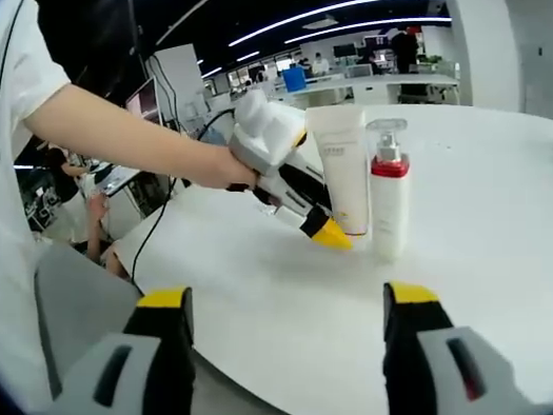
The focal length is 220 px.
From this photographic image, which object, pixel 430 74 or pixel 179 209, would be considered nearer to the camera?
pixel 179 209

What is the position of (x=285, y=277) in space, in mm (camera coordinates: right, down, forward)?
(12, 91, 277)

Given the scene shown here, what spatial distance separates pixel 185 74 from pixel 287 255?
498.2 centimetres

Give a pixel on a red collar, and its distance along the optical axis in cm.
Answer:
(390, 166), 18.4 cm

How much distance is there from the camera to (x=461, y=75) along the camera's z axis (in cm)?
160.4

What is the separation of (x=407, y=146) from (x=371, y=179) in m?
0.389

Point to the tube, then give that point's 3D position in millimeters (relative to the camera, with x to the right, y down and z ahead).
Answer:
(340, 175), at (67, -33, 223)

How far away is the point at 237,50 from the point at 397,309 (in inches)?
245.14

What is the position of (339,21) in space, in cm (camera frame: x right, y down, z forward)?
(156.7, -471.8, 397.3)

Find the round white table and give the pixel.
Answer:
[500, 243]

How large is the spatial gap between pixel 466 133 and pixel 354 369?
687 millimetres

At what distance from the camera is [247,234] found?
1.244 ft

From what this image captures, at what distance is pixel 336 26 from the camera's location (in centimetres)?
409.5

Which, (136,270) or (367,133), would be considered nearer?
(367,133)

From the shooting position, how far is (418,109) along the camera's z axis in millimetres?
755

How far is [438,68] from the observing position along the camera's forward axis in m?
2.468

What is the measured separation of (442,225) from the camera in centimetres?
25.1

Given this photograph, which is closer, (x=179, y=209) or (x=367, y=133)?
(x=367, y=133)

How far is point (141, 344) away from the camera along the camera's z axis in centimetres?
5.6

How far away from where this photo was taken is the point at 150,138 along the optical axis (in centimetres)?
21.5
